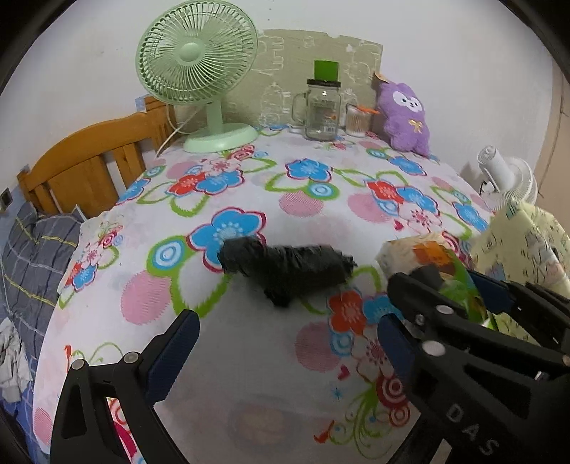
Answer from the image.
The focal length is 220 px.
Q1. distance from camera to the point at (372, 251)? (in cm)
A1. 20.7 cm

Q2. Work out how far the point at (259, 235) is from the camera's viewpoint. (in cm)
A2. 22.1 cm

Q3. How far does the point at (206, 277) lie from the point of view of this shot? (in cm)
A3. 18.3 cm

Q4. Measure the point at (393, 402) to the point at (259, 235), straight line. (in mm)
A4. 191 mm

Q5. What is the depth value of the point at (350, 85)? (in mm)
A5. 448 mm

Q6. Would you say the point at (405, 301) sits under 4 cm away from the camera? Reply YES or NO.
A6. NO

